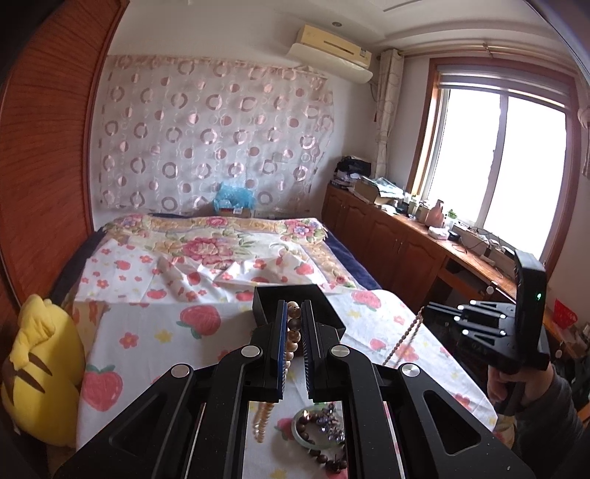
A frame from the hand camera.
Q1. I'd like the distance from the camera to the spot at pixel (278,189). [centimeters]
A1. Close to 218.7 cm.

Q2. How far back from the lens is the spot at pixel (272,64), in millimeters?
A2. Estimated at 1554 mm.

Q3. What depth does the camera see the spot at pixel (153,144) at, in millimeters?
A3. It's about 1531 mm away.

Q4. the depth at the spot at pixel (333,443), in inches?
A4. Depth: 8.2 in.

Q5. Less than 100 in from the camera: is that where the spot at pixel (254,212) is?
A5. Yes.

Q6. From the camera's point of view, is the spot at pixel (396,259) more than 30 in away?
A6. Yes.

